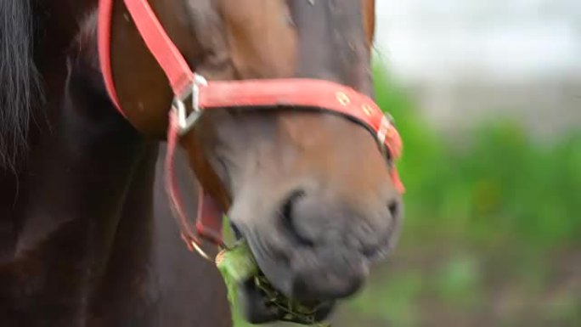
The depth at the metal hardware on halter @ (195, 105) is 172 cm.
In the real scene, the metal hardware on halter @ (195, 105) and the point at (126, 141) are separated by 25 cm, point to point.
The point at (381, 186) is at a depth of 164 cm.
The depth of the point at (242, 189) is 168 cm.
The estimated depth of the point at (126, 141) from the camera is 196 cm.
